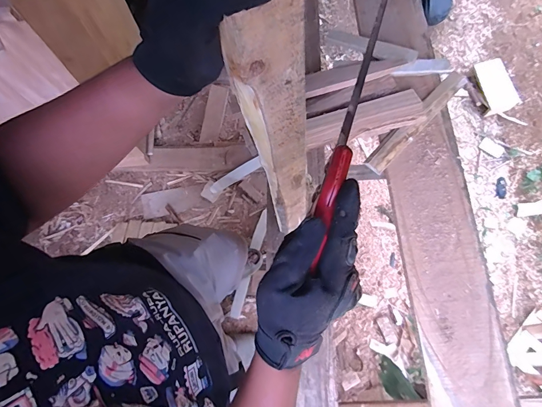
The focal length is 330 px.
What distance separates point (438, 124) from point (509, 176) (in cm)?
160.5

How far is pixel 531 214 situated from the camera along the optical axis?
201.8 cm

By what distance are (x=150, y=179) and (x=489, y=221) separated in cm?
200.7

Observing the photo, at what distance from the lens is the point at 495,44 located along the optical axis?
2186 millimetres

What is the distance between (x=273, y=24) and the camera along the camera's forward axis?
0.904ft

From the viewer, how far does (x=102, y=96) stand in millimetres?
291

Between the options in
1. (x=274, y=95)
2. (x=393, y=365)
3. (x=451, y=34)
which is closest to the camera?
(x=274, y=95)

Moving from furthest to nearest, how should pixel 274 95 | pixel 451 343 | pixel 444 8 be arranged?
1. pixel 444 8
2. pixel 451 343
3. pixel 274 95

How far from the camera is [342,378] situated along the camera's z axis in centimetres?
139.5

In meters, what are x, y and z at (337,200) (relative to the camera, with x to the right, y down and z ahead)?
(0.060, -0.003, 0.301)

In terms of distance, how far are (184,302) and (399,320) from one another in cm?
146.2

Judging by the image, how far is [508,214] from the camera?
2.05 m

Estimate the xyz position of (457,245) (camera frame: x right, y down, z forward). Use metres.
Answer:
(0.439, 0.099, 0.777)

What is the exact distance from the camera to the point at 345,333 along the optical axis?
1434 millimetres

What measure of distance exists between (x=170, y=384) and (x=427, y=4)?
2.29 m

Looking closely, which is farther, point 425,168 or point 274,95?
point 425,168

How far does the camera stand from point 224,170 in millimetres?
1533

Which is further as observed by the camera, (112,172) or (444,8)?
(444,8)

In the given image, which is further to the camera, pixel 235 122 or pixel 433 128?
pixel 235 122

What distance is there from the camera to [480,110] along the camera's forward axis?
2.12 meters

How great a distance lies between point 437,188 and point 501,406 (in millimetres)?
480

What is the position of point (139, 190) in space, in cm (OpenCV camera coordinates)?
(-61.4, -6.3, 153.9)

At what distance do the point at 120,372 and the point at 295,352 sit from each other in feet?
0.51
